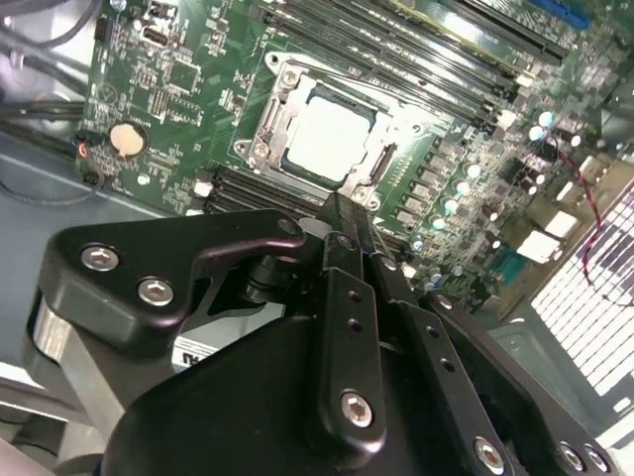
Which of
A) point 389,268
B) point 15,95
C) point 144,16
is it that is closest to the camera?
point 389,268

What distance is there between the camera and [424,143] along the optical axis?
0.818ft

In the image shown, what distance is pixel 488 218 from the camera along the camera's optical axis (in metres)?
0.263

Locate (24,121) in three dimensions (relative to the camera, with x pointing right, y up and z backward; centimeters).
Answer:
(-19.5, 7.7, -25.9)

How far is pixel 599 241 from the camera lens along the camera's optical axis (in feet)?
0.749

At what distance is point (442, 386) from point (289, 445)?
3.3cm

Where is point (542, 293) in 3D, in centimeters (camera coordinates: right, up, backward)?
(14.8, -3.7, -25.4)

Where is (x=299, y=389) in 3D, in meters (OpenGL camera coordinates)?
(-0.003, -0.028, -0.070)

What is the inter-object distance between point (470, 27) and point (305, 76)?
0.096 m

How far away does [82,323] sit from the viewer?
0.226ft

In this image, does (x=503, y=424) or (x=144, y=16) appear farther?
(x=144, y=16)

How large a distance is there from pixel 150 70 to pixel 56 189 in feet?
0.314

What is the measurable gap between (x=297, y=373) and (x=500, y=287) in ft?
0.851

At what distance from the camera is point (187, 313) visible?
72mm

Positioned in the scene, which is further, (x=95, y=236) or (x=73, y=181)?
(x=73, y=181)

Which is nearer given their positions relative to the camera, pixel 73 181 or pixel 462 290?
pixel 73 181

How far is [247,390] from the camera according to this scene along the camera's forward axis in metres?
0.066

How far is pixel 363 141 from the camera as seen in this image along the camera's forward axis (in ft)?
0.793

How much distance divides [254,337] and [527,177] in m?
0.242

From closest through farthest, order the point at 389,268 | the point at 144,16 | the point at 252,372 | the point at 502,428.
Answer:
1. the point at 252,372
2. the point at 502,428
3. the point at 389,268
4. the point at 144,16

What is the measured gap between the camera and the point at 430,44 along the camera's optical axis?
8.67 inches

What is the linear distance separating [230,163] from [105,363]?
0.204m

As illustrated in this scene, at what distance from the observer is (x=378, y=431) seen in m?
0.061
